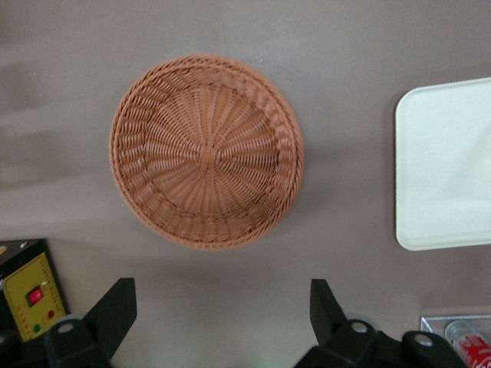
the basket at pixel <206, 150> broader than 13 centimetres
Yep.
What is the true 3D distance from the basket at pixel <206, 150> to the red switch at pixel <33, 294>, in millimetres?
406 millimetres.
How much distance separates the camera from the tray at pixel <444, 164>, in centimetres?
46.8 centimetres.
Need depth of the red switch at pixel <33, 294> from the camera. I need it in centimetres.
52.7 centimetres.
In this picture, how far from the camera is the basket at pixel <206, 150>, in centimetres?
47.9 centimetres.
